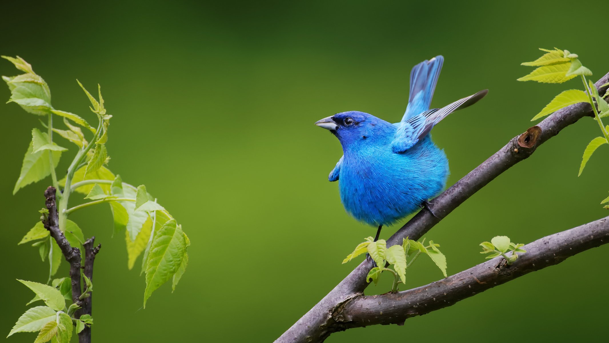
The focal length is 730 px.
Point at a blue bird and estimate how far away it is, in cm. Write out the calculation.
Pixel: (393, 153)
Opposite edges: (355, 217), (443, 58)
Apparent span = √((443 − 355)² + (217 − 58)²) = 182 px
Physical span ≈ 10.6 cm
Distance = focal length × physical span ÷ apparent span = 730 × 10.6 ÷ 182 = 42.5 cm
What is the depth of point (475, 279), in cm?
32.5
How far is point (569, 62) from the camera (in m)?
0.293
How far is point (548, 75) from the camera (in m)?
0.292
